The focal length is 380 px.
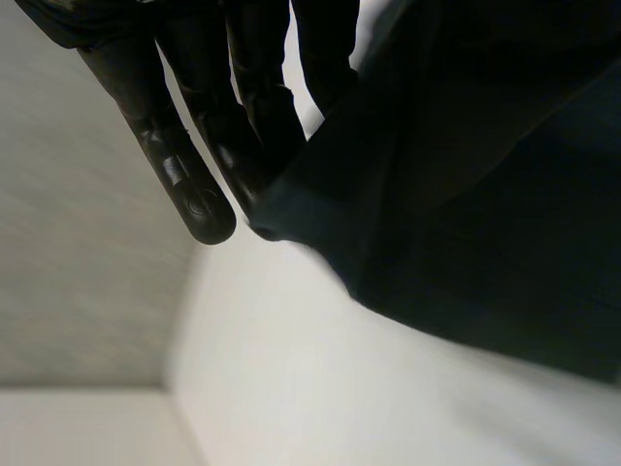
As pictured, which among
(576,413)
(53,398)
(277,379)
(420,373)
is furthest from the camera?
(53,398)

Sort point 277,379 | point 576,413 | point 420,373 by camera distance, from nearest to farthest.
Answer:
point 576,413 → point 420,373 → point 277,379

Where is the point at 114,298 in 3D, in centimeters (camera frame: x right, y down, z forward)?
(-33.8, 10.7, 65.1)

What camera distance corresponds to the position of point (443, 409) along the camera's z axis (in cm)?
32.3

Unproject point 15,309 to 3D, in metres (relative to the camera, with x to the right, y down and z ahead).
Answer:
(-0.454, 0.112, 0.577)

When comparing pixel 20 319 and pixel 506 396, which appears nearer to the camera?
pixel 506 396

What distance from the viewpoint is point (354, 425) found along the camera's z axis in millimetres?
374

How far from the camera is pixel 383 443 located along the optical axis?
34.9cm

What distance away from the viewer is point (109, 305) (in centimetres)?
64.9

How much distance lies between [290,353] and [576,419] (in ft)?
0.941

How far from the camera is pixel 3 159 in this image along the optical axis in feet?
1.774

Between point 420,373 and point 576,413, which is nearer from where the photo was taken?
point 576,413

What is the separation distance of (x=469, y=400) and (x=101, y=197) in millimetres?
595

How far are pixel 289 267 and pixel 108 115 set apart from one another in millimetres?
389

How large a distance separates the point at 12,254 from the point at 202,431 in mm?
388

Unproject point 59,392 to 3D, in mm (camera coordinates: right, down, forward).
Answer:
(-412, 256, 617)

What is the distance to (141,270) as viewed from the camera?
66.7 cm

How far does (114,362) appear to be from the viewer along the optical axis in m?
0.669

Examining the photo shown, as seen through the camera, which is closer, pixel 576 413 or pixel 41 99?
pixel 576 413

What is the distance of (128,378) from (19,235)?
30.4cm

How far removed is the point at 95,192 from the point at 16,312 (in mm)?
216

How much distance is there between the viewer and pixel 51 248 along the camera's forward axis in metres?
0.590

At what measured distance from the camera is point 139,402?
649 millimetres
